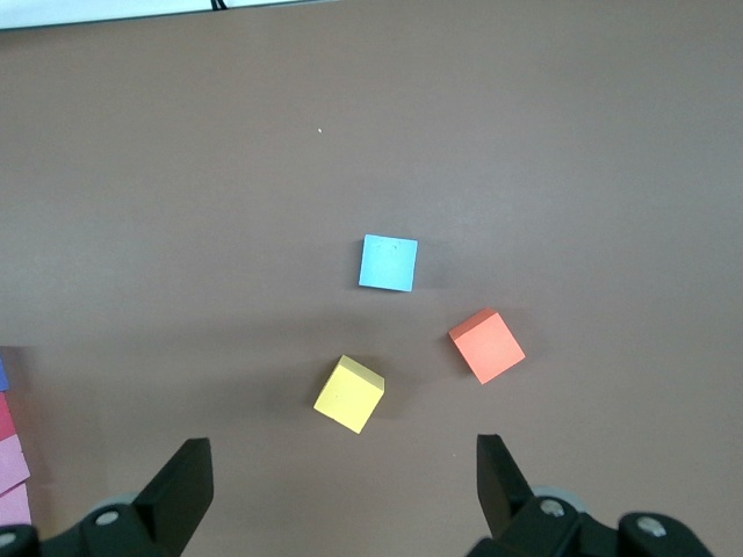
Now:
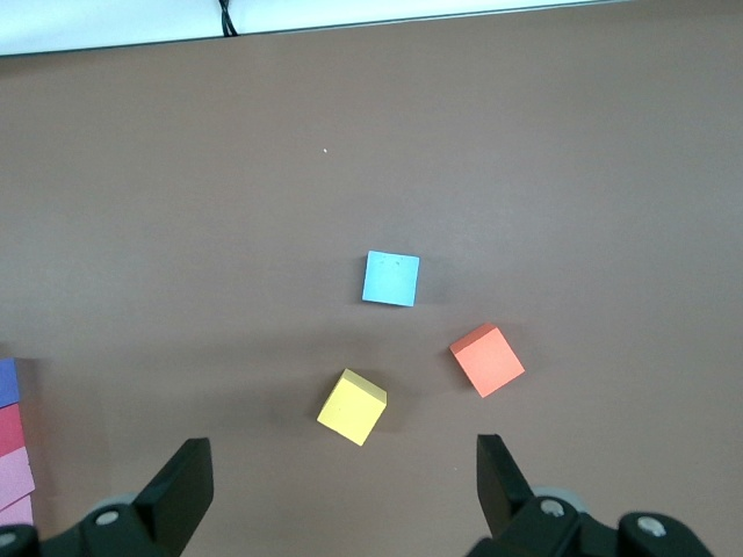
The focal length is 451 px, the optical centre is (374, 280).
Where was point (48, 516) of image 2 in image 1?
[44, 506]
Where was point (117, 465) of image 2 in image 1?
[112, 454]
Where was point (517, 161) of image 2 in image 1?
[519, 141]
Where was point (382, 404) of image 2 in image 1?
[380, 391]
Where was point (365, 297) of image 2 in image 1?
[361, 282]
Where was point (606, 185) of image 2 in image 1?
[611, 165]
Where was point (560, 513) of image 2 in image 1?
on the gripper
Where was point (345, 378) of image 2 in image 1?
[342, 365]
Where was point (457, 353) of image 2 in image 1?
[457, 339]
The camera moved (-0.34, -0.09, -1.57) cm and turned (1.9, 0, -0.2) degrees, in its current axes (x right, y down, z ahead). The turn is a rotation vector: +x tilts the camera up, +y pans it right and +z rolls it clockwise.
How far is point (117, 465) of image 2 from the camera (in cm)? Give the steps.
Match in image 1: (112, 454)
Lens distortion: small
Without the rotation = (112, 454) rotated by (-1.9, 0, 0.2) degrees = (108, 470)
Shift in x = 108 − 117 = -9 px, too small to triangulate
Estimated depth ≈ 59.9 cm
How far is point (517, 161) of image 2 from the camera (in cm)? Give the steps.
Match in image 1: (519, 141)
Lens distortion: small
Without the rotation = (519, 141) rotated by (-1.9, 0, 0.2) degrees = (518, 158)
Shift in y = 158 − 161 = -3 px, too small to triangulate
Estimated depth ≈ 58.6 cm
